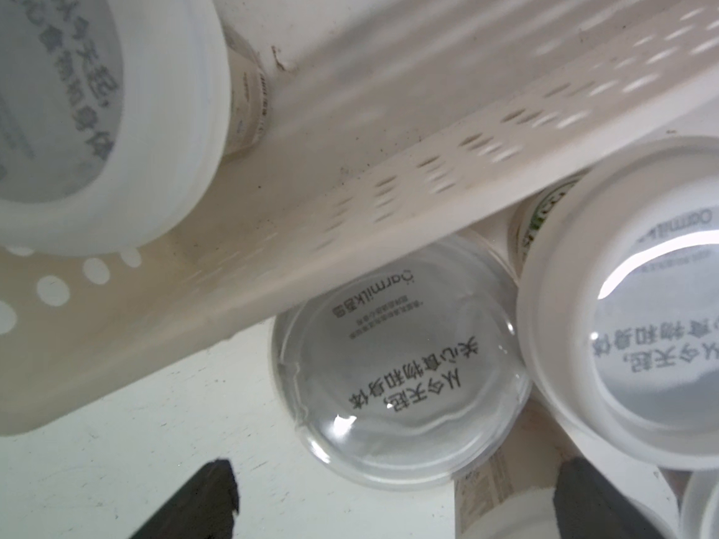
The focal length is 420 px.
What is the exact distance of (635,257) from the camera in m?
0.087

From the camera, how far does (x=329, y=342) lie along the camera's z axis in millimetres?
115

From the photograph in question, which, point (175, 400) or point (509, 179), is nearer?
point (509, 179)

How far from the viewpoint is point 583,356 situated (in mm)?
87

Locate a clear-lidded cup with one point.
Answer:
(400, 367)

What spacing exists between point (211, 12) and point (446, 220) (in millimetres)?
61

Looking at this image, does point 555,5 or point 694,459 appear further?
point 555,5

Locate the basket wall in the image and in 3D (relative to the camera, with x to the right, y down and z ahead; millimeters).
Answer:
(390, 133), at (12, -47, 149)

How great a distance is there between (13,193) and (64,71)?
26mm

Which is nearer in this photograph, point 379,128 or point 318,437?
point 318,437

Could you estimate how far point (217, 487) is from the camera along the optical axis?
0.093 m

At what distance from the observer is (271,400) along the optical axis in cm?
18.7

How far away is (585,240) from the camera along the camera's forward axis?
84mm

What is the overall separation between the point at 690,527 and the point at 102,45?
0.174m

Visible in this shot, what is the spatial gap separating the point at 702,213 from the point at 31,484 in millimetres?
275

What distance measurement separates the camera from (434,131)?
147mm

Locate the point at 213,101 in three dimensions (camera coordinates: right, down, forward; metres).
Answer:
(-0.029, -0.032, 0.085)

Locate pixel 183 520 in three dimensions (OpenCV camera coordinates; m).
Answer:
(-0.031, 0.041, 0.080)

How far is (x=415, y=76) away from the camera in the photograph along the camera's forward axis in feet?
0.469
